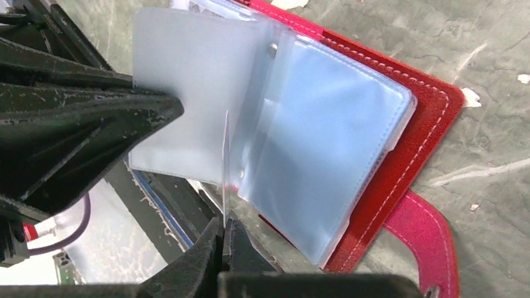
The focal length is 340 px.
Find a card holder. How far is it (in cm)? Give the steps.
Pixel: (320, 112)
Endpoints: (134, 55), (368, 179)
Span in the image = √((368 − 134)² + (179 − 55)²) = 265 px
True span ≈ 10.9 cm
Distance from the camera = focal length × true span / span in the image = 340 × 10.9 / 265 = 14.0 cm
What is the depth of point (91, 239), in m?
0.495
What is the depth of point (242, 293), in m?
0.033
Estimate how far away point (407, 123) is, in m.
0.118
